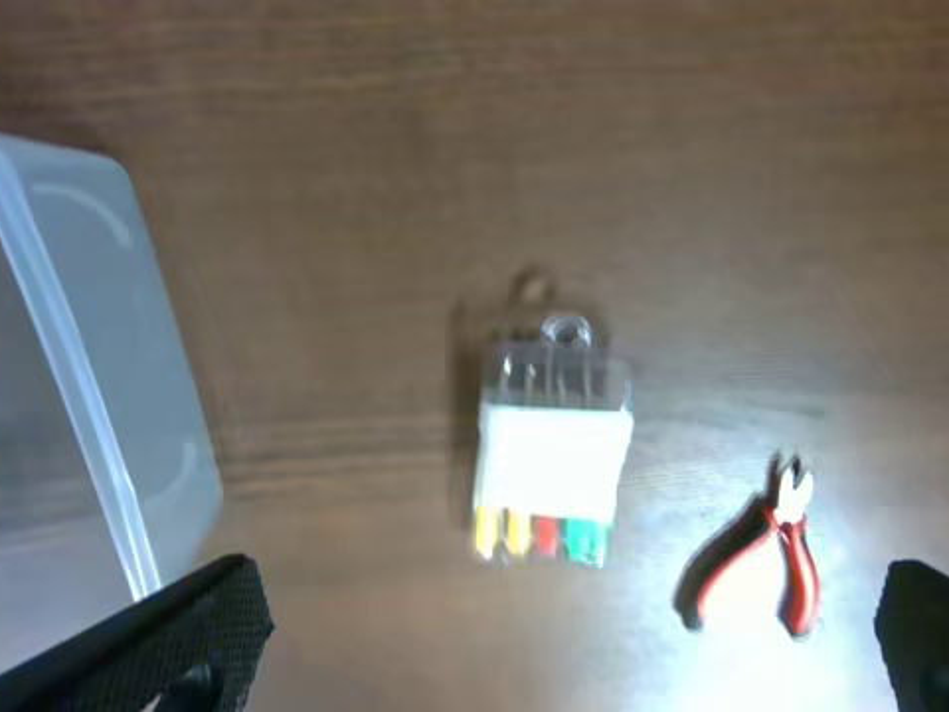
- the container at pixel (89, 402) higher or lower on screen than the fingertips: higher
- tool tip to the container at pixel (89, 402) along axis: 9.2 centimetres
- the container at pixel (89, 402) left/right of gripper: left
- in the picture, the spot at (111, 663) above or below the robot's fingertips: below
